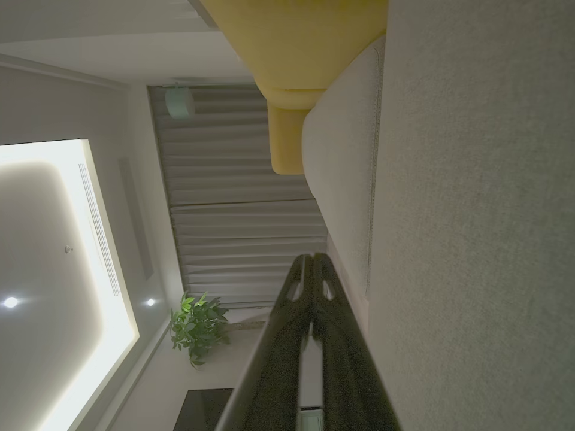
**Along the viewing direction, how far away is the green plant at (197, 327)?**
~3.42 metres

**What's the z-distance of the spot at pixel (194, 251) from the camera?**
~4.14 metres

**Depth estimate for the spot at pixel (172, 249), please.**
~4.03 metres

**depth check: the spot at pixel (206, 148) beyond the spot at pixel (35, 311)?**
Yes

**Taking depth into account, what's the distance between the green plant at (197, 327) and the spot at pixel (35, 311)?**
~1.62 metres

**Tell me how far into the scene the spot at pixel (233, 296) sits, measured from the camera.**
~4.31 metres

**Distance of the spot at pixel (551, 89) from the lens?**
~0.12 metres

